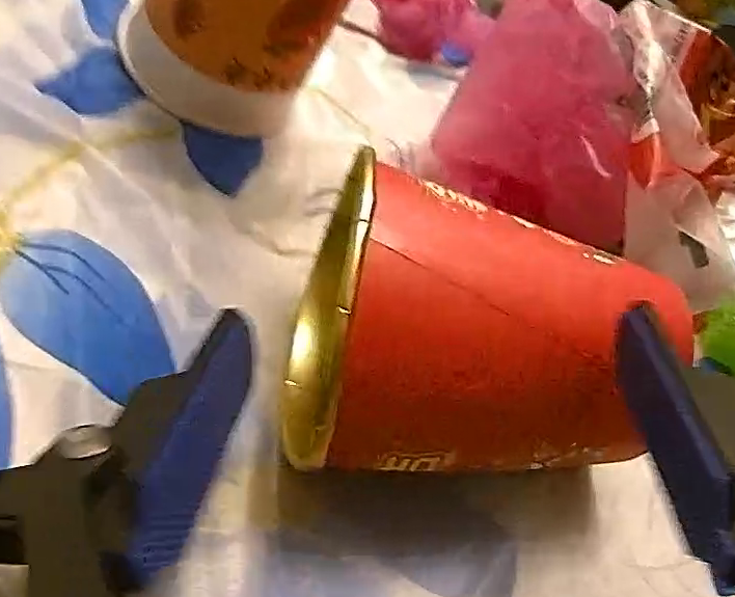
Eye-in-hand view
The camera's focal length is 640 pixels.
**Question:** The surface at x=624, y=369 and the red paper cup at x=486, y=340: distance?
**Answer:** 2.7 centimeters

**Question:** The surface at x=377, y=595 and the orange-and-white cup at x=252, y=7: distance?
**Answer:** 15.5 centimeters

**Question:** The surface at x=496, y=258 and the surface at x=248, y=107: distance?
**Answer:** 10.7 centimeters

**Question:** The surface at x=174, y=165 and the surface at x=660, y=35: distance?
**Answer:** 19.8 centimeters

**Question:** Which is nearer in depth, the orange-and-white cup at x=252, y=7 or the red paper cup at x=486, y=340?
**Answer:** the red paper cup

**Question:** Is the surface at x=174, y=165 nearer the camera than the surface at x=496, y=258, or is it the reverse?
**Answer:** the surface at x=496, y=258

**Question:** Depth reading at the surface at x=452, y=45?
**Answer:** 32.5 centimeters

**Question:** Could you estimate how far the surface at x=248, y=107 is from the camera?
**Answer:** 19.3 centimeters

